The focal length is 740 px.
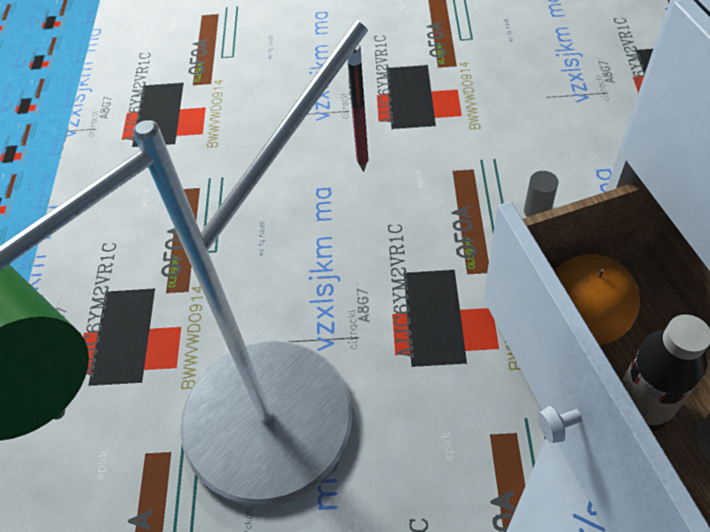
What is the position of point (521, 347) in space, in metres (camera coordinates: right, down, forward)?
(0.145, 0.071, 0.646)

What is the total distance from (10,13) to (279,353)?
192.8 centimetres

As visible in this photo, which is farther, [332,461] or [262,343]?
[262,343]

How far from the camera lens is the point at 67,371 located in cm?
40.1

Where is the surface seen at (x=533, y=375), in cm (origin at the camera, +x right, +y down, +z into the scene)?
(15.4, 9.4, 63.8)

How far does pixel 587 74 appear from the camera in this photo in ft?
2.94

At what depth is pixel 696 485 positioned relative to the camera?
0.60 m

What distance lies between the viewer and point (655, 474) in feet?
1.54

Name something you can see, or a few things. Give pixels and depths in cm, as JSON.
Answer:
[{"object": "cylinder", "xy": [540, 192], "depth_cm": 73.9}, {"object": "mug", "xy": [35, 358], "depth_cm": 38.3}, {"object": "bottle", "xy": [667, 369], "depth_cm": 54.9}, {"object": "pencil", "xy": [358, 107], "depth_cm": 49.8}]

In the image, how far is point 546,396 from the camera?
24.57 inches

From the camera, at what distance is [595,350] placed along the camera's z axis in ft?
1.69

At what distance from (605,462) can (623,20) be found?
629 millimetres

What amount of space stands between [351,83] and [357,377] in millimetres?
305

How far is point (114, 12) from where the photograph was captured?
3.349ft

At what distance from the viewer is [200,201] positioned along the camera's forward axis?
32.36 inches

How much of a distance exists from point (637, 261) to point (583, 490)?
23.5 cm

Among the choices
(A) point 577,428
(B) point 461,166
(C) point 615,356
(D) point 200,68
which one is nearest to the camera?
(A) point 577,428

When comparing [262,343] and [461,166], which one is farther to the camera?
[461,166]
